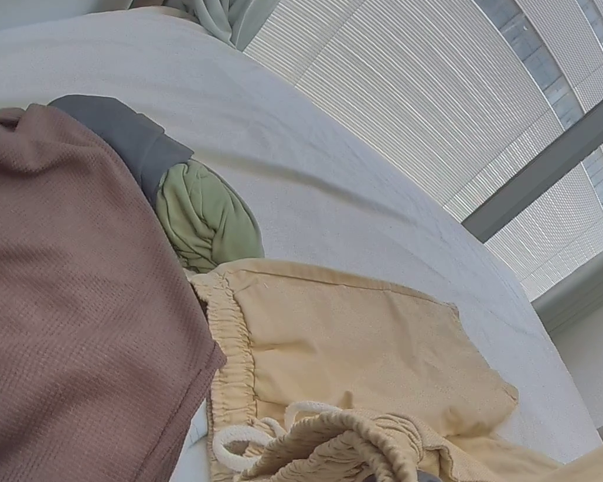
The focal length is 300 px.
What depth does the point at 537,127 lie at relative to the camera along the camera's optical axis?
1144 millimetres

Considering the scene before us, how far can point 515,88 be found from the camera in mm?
1068

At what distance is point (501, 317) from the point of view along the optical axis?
700 millimetres

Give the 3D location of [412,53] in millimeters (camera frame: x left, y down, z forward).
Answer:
(-372, -743, 1067)

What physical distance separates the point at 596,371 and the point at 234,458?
7.305 ft

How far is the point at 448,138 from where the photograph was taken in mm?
1246

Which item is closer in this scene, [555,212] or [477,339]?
[477,339]

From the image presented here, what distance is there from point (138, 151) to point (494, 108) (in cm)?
139.1

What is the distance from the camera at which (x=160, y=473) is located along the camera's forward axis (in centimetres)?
13.0

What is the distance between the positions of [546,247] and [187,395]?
2056mm

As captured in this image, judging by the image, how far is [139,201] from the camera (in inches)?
9.17

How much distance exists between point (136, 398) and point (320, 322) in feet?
0.575

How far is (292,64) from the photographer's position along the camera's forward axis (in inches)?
44.16

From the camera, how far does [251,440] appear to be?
15.3 centimetres

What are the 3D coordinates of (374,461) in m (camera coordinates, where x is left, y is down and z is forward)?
(-0.016, 0.057, 0.064)

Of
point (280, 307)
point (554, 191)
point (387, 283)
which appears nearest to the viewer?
point (280, 307)

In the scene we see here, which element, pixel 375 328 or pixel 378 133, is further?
pixel 378 133

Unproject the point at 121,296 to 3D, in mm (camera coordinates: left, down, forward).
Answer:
(106, 26, 171)

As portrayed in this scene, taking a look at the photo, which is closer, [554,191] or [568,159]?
[568,159]

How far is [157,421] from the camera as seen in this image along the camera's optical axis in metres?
0.137

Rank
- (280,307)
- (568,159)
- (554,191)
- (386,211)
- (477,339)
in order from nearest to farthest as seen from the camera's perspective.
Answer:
1. (280,307)
2. (477,339)
3. (386,211)
4. (568,159)
5. (554,191)

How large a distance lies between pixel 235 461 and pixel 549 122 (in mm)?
1681

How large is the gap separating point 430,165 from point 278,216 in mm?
1150
